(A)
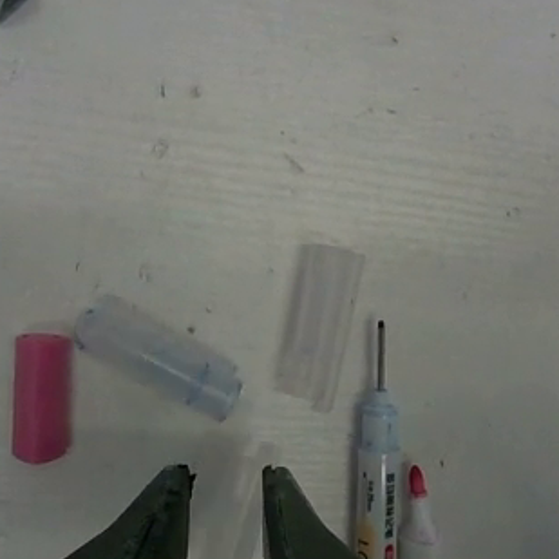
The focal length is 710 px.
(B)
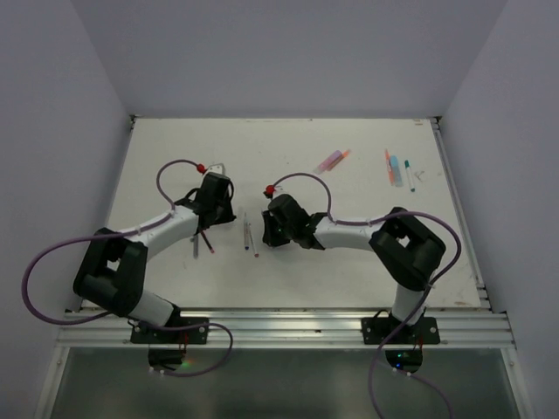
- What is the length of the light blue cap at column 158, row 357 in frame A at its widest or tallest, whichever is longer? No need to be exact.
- 45 mm.
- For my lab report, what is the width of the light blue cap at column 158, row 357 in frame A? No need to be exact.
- 16 mm.
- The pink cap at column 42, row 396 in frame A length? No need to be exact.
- 32 mm.
